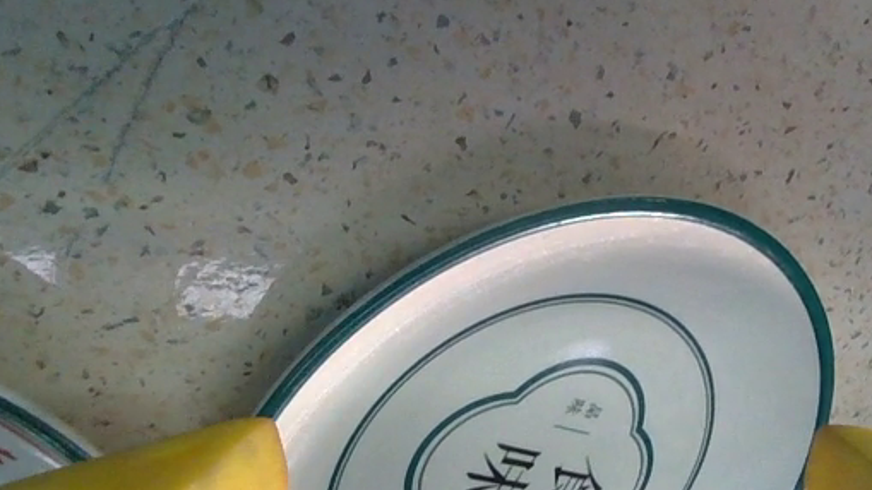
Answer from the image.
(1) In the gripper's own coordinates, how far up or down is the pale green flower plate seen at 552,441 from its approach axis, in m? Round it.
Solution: Down 0.07m.
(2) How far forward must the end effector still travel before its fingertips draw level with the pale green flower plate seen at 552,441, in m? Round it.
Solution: Approx. 0.07m.
